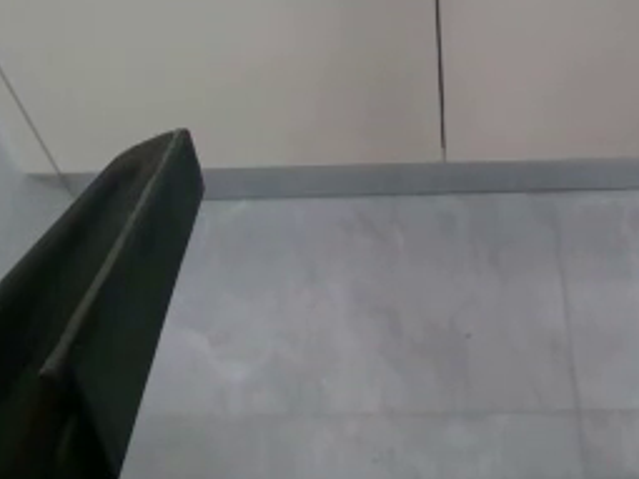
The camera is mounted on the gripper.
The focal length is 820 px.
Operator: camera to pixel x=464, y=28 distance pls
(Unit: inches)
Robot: The depth is 27.6 in.
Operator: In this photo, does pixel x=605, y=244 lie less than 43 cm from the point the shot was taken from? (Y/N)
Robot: N
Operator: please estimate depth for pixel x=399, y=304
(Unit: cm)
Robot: Roughly 89.2 cm.
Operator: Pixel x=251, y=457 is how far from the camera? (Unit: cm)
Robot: About 81.6 cm from the camera.
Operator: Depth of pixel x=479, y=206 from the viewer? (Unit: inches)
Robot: Somewhere near 37.5 in.
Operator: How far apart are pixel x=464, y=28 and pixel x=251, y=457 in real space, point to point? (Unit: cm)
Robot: approx 45.4 cm
